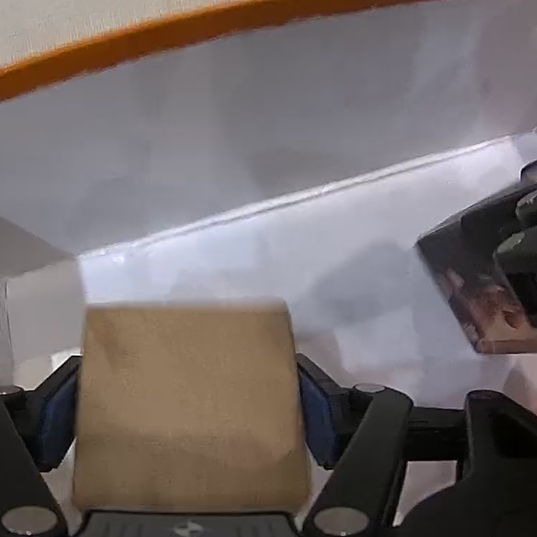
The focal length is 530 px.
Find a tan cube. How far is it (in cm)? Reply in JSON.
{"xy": [189, 405], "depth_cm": 11.5}
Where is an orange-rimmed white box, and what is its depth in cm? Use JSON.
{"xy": [114, 50], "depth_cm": 14.9}
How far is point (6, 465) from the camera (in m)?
0.073
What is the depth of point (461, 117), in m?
0.214
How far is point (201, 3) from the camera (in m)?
0.243
